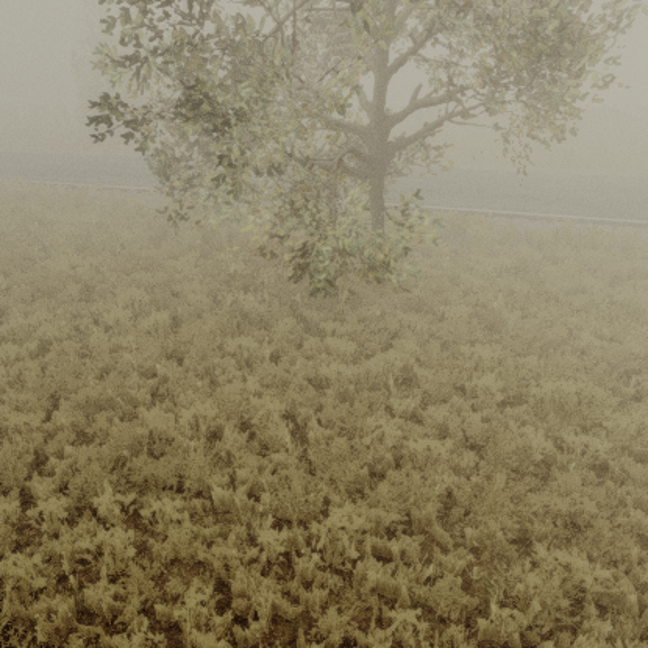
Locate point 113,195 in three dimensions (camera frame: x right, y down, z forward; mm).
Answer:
(-8559, -5093, 19649)

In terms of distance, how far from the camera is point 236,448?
676 cm

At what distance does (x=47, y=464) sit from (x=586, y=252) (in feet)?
42.1

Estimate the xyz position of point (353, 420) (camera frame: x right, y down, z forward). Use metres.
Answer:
(0.38, 1.40, 7.08)

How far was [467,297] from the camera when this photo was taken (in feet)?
36.7

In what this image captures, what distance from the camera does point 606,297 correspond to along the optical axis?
11611mm

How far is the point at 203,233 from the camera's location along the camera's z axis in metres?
14.6

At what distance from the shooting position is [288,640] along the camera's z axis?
4.57 metres

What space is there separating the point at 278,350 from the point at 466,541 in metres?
4.73

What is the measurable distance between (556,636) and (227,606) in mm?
3183

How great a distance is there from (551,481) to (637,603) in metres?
1.65

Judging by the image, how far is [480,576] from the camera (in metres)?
5.37

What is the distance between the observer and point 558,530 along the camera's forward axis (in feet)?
18.1

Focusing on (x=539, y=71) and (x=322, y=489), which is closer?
(x=322, y=489)

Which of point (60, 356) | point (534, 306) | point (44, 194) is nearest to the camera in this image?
point (60, 356)

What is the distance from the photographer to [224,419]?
281 inches

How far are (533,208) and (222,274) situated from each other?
1113 centimetres

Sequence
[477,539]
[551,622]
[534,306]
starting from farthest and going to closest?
[534,306], [477,539], [551,622]

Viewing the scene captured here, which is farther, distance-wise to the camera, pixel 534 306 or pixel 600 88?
pixel 534 306

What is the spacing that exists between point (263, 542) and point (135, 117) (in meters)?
6.30

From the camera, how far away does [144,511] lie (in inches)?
209

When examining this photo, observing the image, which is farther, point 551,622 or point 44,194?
point 44,194
